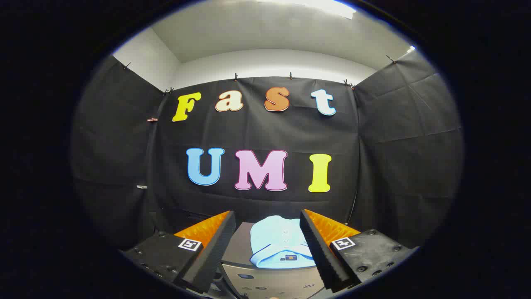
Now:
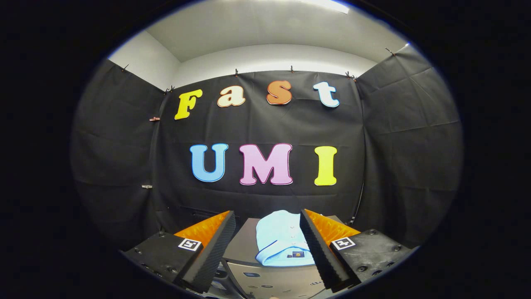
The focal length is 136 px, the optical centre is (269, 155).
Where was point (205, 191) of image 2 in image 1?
[201, 194]
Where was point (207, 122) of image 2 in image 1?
[205, 125]
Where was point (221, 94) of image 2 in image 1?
[220, 99]
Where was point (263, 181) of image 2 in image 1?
[257, 186]
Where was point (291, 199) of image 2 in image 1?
[285, 205]
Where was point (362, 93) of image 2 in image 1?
[359, 101]
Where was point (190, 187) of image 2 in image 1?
[185, 190]
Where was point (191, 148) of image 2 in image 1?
[188, 151]
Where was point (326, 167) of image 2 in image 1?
[320, 174]
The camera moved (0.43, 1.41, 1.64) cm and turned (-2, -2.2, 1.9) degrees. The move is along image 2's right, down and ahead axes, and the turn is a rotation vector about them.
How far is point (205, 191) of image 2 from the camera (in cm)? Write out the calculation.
Match in image 1: (201, 194)
Lens distortion: too large to triangulate
Estimated depth ≈ 90.1 cm
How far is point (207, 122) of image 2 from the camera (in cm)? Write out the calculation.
Match in image 1: (205, 125)
Lens distortion: too large to triangulate
Estimated depth ≈ 96.9 cm
